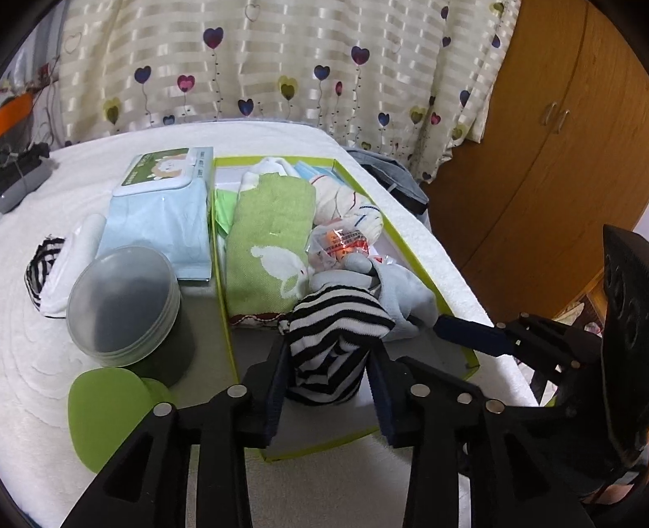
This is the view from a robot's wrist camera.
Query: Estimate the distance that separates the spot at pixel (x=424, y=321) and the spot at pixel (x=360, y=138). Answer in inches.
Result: 33 inches
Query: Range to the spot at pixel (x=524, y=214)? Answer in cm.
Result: 66 centimeters
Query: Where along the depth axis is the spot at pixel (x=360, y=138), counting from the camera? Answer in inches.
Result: 32 inches
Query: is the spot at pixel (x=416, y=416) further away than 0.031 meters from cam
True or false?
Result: true
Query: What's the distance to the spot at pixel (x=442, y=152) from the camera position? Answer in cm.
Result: 80 centimeters
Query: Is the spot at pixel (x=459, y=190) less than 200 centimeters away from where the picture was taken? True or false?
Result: true
